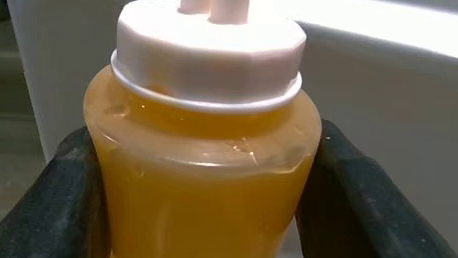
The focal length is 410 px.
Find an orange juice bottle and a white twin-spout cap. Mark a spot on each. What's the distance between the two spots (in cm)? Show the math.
Orange juice bottle: at (204, 125), depth: about 6.5 cm
White twin-spout cap: at (195, 50), depth: about 6.1 cm
Difference in the image plane: about 1.1 cm
Depth difference = 6.5 - 6.1 = 0.4 cm
Distance = sqrt(difference in the image plane^2 + depth difference^2) = sqrt(1.1^2 + 0.4^2) = 1.2 cm
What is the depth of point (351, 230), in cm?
6.4
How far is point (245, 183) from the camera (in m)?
0.065
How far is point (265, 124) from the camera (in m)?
0.068
